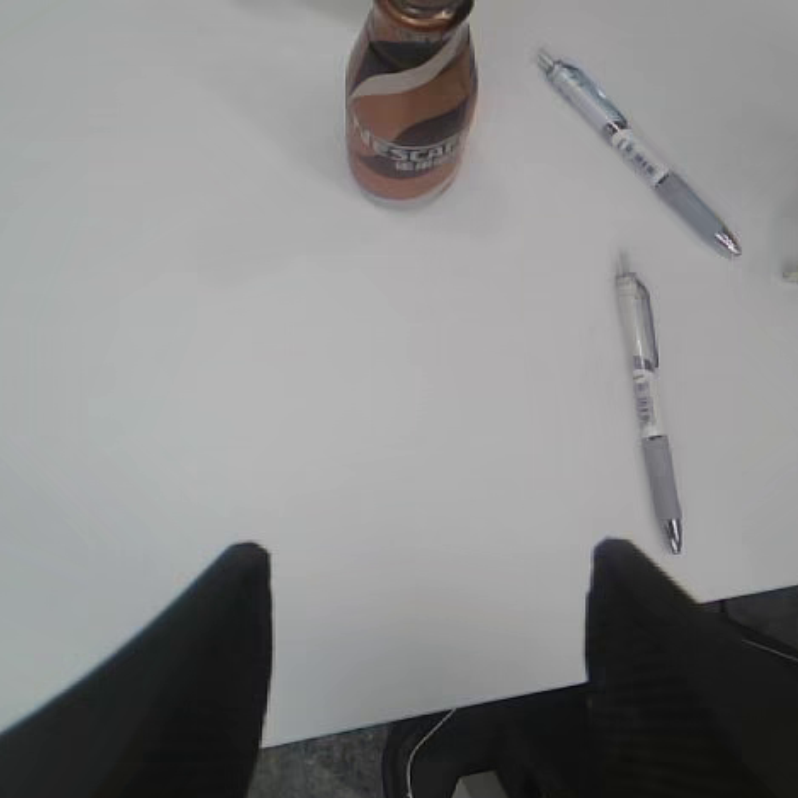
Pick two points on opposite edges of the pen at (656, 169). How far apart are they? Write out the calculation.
Real span ≈ 15.1 cm
Edges: (541, 50), (740, 256)
Apparent span = √((740 - 541)² + (256 - 50)²) = 286 px
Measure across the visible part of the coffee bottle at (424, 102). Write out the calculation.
Real span ≈ 5.4 cm
Edges: (347, 102), (475, 102)
Apparent span = 475 - 347 = 128 px
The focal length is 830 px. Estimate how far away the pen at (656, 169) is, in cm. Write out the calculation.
Depth = focal length × real span / apparent span = 830 × 15.1 / 286 = 43.8 cm
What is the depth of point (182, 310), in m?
0.405
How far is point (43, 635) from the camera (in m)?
0.367
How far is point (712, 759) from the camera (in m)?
0.075
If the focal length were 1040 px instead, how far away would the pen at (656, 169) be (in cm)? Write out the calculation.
Depth = focal length × real span / apparent span = 1040 × 15.1 / 286 = 54.9 cm
